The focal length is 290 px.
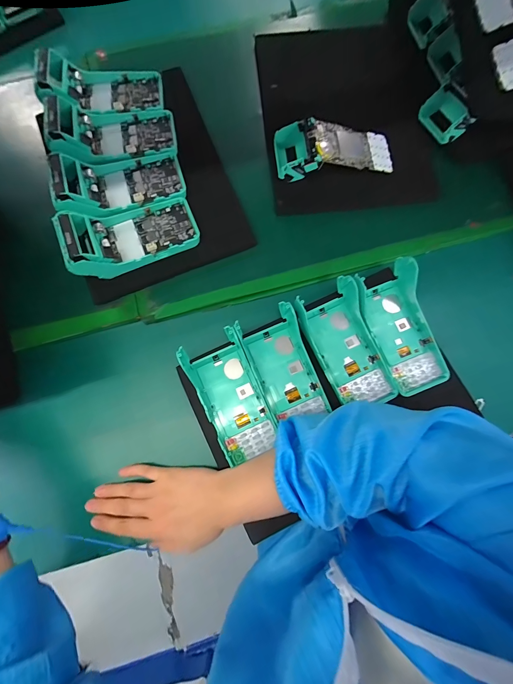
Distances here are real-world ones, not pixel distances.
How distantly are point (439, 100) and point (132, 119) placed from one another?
0.471 metres

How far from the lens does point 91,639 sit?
1.024 m

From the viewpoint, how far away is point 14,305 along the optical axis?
42.6 centimetres

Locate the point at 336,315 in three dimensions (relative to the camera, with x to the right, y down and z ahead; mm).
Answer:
(115, -38, 418)

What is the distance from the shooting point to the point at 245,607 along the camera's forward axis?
0.324 m

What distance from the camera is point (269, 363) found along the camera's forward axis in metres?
0.405

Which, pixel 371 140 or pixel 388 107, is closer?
pixel 371 140

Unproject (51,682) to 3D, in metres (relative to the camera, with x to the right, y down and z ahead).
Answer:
(-0.182, 0.303, 0.260)

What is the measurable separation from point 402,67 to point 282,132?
0.261 m

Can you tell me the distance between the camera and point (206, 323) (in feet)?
1.860

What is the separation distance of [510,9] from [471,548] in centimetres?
63.0

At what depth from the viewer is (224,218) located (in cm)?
43.6

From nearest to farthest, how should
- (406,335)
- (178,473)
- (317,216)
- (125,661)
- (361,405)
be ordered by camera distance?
(361,405) < (178,473) < (406,335) < (317,216) < (125,661)

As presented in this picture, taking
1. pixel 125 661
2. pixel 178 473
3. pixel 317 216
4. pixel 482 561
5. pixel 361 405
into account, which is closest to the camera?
pixel 482 561

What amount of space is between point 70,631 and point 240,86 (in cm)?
77.2

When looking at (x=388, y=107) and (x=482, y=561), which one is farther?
(x=388, y=107)

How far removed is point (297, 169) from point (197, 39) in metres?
0.338

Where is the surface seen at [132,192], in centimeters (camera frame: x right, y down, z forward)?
(-18.1, -21.8, 42.6)

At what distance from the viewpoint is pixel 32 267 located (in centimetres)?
44.8

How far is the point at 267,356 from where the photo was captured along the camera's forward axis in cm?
40.7

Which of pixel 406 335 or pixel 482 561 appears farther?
pixel 406 335

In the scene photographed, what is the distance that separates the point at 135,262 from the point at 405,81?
53.2 centimetres

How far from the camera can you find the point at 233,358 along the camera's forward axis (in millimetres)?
403
